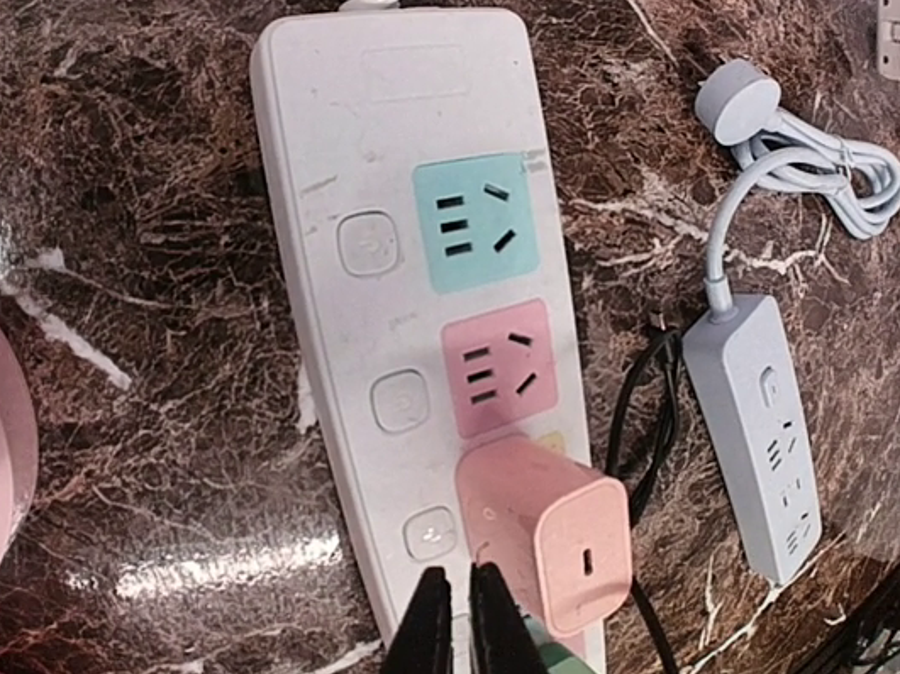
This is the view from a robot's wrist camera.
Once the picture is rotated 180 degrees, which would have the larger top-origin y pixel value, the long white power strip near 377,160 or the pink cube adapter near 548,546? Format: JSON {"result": "the long white power strip"}
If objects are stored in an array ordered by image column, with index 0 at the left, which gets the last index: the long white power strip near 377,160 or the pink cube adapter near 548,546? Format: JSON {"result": "the pink cube adapter"}
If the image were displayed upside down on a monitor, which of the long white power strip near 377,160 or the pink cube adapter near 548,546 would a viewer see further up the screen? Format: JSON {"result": "the pink cube adapter"}
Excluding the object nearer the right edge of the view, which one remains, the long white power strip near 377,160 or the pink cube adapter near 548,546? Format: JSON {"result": "the long white power strip"}
